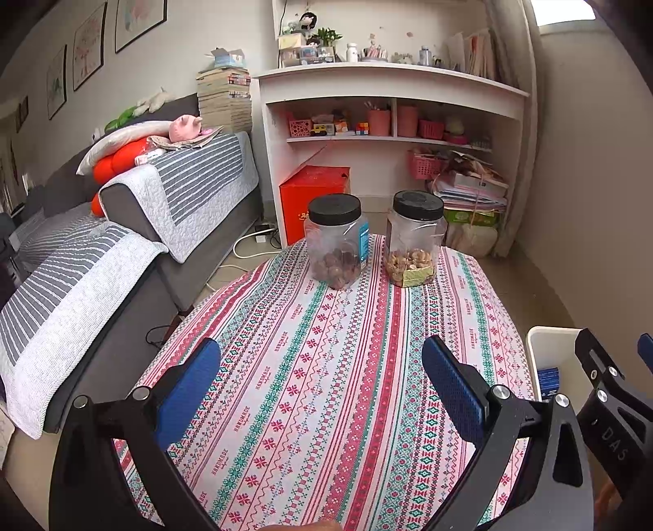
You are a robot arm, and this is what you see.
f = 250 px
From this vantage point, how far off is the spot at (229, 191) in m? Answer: Measured from the camera, the spot at (229, 191) is 0.965 m away.
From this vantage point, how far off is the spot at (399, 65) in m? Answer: Measured from the camera, the spot at (399, 65) is 0.555 m away.
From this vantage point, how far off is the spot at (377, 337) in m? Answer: Measured from the camera, the spot at (377, 337) is 0.392 m away.
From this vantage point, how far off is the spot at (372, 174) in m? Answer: Measured from the camera, the spot at (372, 174) is 1.253 m away.
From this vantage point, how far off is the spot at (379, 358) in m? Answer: Measured from the camera, the spot at (379, 358) is 0.360 m away.
